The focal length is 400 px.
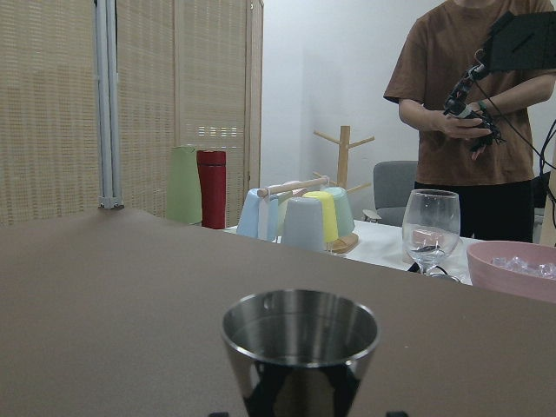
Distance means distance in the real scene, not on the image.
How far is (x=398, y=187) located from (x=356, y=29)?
39.26 inches

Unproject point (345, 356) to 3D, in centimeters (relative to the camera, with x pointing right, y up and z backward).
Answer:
(3.4, -7.5, -20.7)

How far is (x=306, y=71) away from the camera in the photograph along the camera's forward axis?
2.591 m

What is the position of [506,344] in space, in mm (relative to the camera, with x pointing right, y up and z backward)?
(192, -113, -339)

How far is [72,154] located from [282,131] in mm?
1710

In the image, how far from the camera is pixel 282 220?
0.761 meters

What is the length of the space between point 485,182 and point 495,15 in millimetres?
515

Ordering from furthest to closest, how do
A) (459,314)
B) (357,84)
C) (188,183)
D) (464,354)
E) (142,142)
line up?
(357,84) → (142,142) → (188,183) → (459,314) → (464,354)

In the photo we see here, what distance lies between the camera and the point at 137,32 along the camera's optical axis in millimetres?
1352

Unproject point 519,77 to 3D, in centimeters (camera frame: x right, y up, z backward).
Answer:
(73.0, 40.4, -122.1)

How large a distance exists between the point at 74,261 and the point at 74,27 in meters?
0.930

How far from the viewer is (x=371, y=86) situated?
2.396 metres

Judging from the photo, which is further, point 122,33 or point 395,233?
point 122,33

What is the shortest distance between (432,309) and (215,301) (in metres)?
0.217

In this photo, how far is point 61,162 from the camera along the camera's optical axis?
118.8 cm

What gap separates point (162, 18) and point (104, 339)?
1413mm

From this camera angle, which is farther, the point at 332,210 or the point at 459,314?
the point at 332,210

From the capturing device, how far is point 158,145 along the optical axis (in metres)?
1.534

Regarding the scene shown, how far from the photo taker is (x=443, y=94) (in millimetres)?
1336

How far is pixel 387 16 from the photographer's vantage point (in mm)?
2286

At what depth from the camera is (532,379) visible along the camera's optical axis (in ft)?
0.954

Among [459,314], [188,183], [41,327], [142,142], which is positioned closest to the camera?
[41,327]

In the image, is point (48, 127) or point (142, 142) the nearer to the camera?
point (48, 127)
